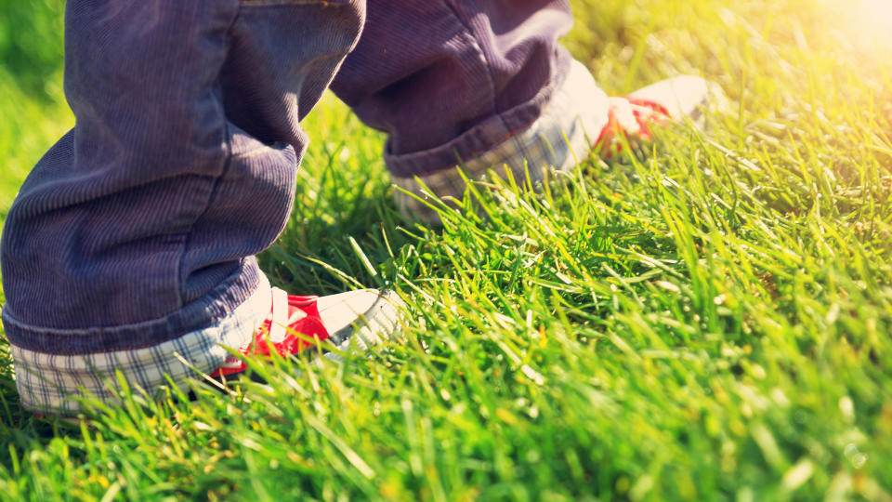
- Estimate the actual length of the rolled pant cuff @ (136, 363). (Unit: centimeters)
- Best guess, 12.9 cm.
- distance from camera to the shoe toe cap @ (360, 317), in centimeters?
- 52.0 cm or so.
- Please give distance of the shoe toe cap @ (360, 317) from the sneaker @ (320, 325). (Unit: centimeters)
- Roughly 4.5 cm.
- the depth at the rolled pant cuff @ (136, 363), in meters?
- Depth: 0.520 m.
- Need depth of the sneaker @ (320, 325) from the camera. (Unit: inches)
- The camera is 21.9 in from the sneaker @ (320, 325).
